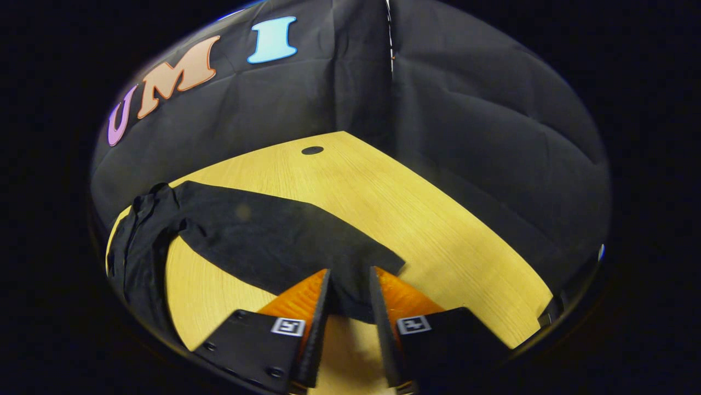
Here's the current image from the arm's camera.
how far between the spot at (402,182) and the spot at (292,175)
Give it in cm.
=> 18.9 centimetres
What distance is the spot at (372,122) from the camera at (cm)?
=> 64.2 centimetres
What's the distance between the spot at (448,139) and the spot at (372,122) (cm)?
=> 31.2 centimetres
